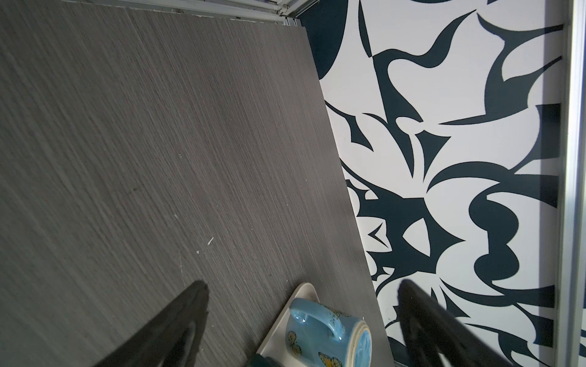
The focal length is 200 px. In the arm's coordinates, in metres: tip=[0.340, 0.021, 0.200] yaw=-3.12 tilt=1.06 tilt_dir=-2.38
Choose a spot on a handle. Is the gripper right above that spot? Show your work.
Handle: pixel (302, 307)
Spot straight below the gripper: (148, 250)
Gap right in the image ≈ 0.190 m
Gap up in the image ≈ -0.098 m
Image right, in the arm's axes = (cos(yaw), sin(yaw)) = (cos(-3.12), sin(-3.12)) = (-1.000, -0.022)
Image up, in the arm's axes = (-sin(yaw), cos(yaw)) = (0.022, -1.000)
Move = gap right × image right + gap up × image up = 0.190 × (-1.000, -0.022) + (-0.098) × (0.022, -1.000) = (-0.192, 0.094) m
New position = tip + move = (0.340, 0.021) + (-0.192, 0.094) = (0.148, 0.115) m
Length of the move = √((-0.192)² + 0.094²) = 0.214 m
Lined up (within 0.02 m)? 0.214 ≥ 0.02, so no
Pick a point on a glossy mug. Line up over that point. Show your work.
Glossy mug: pixel (326, 337)
Spot straight below the gripper: (148, 250)
Gap right in the image ≈ 0.208 m
Gap up in the image ≈ -0.135 m
Image right, in the arm's axes = (cos(yaw), sin(yaw)) = (cos(-3.12), sin(-3.12)) = (-1.000, -0.022)
Image up, in the arm's axes = (-sin(yaw), cos(yaw)) = (0.022, -1.000)
Move = gap right × image right + gap up × image up = 0.208 × (-1.000, -0.022) + (-0.135) × (0.022, -1.000) = (-0.211, 0.130) m
New position = tip + move = (0.340, 0.021) + (-0.211, 0.130) = (0.129, 0.151) m
Length of the move = √((-0.211)² + 0.130²) = 0.248 m
Lined up already (within 0.02 m)? 0.248 ≥ 0.02, so no
